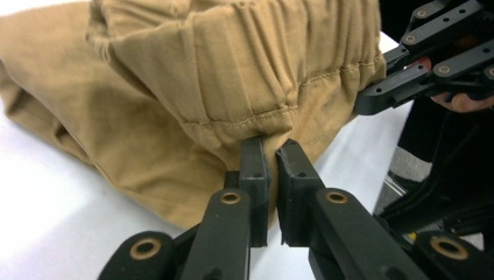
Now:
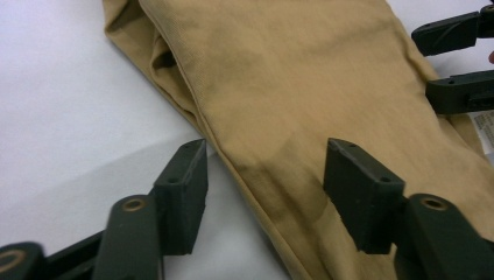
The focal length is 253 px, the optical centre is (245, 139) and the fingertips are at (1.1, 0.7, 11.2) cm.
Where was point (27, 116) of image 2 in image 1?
out of view
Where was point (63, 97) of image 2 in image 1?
out of view
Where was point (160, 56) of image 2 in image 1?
[60, 126]
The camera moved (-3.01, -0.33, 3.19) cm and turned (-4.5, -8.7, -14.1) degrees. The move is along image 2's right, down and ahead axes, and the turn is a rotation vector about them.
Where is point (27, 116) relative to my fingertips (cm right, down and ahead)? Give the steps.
In image 1: out of view, so can't triangulate
Estimated depth ≈ 9.5 cm
Right of the camera = (x − centre x) × depth ÷ focal length = (27 − 245) × 9.5 ÷ 253 = -8.2 cm
Down from the camera = (y − centre y) × depth ÷ focal length = (116 − 139) × 9.5 ÷ 253 = -0.9 cm
Offset = (right, down, depth) − fingertips = (-8.2, -0.9, 9.5) − (1.1, 0.7, 11.2) = (-9.3, -1.6, -1.7) cm
Would closing now pinch that exact spot? no
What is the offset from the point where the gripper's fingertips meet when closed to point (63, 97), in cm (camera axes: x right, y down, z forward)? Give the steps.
In image 1: out of view, so can't triangulate
Estimated depth ≈ 10.2 cm
Right of the camera = (x − centre x) × depth ÷ focal length = (63 − 245) × 10.2 ÷ 253 = -7.3 cm
Down from the camera = (y − centre y) × depth ÷ focal length = (97 − 139) × 10.2 ÷ 253 = -1.7 cm
Offset = (right, down, depth) − fingertips = (-7.3, -1.7, 10.2) − (1.1, 0.7, 11.2) = (-8.4, -2.4, -1.0) cm
Would closing now pinch that exact spot? no
